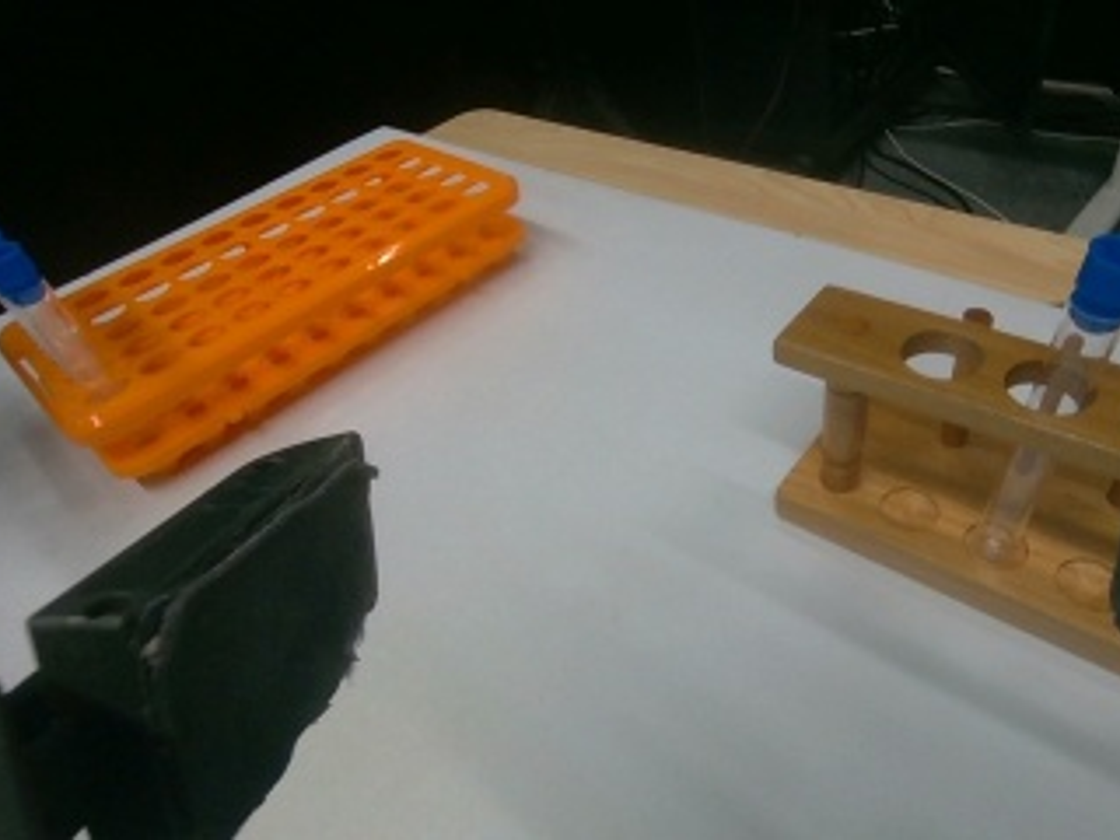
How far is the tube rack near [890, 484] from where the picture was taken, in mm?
274
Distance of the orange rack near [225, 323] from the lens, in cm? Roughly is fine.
35
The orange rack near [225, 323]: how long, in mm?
242
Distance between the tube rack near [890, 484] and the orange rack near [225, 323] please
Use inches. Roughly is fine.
12
